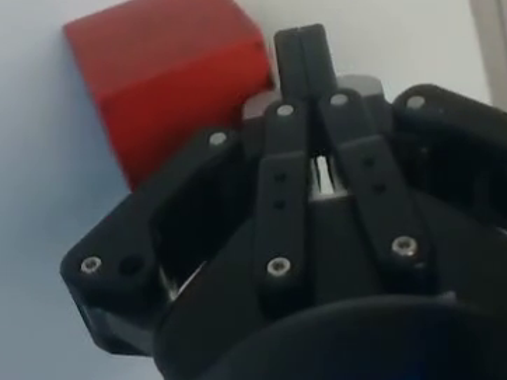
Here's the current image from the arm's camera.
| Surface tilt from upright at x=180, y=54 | 3° |
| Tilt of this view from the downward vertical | 41° |
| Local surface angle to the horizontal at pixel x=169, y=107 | 4° |
